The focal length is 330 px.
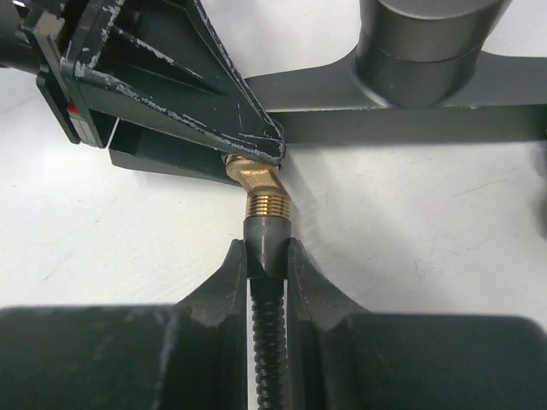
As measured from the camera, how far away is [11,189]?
23.3 cm

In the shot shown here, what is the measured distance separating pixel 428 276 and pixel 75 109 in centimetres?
17.2

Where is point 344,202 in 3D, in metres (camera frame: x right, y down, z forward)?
(0.036, -0.005, 0.178)

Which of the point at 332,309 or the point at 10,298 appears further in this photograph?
the point at 10,298

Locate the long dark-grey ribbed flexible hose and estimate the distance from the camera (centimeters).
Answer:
(267,360), 12.9 centimeters

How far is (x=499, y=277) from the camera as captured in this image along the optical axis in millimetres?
149

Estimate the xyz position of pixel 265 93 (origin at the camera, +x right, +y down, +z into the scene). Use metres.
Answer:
(-0.005, -0.056, 0.157)

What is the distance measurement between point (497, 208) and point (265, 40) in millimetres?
181

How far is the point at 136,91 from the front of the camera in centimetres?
11.9

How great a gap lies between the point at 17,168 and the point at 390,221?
0.26 meters

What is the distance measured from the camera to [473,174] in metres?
0.17

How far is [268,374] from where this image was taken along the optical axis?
12.8cm

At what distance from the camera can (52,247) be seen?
8.09 inches

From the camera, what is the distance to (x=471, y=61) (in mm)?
135

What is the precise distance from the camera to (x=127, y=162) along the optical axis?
0.570 ft

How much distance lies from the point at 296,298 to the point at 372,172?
11.4 centimetres

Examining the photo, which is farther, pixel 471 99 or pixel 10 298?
pixel 10 298
